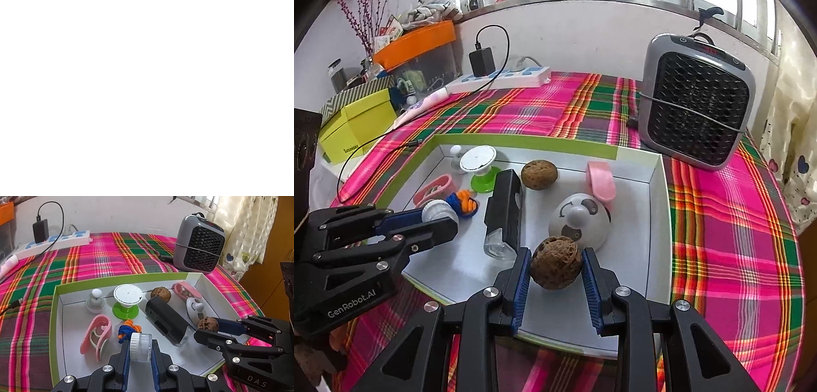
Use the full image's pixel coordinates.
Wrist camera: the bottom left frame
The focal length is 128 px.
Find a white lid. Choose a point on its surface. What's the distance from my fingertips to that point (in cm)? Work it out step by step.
Where the fingertips would meet: at (139, 344), depth ~ 13.1 cm
White lid: at (140, 346), depth ~ 10.6 cm
Forward = object depth - fingertip depth = 10.6 - 13.1 = -2.5 cm
Right of the fingertips ~ 0.1 cm
Down from the fingertips ~ -0.4 cm
Total distance = sqrt(forward**2 + right**2 + down**2) = sqrt((-2.5)**2 + 0.1**2 + (-0.4)**2) = 2.5 cm
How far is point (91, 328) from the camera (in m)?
0.124
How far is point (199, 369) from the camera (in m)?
0.128
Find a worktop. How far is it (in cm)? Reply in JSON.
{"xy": [98, 261], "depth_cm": 23.6}
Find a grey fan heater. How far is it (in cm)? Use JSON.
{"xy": [201, 246], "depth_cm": 21.7}
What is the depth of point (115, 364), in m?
0.085
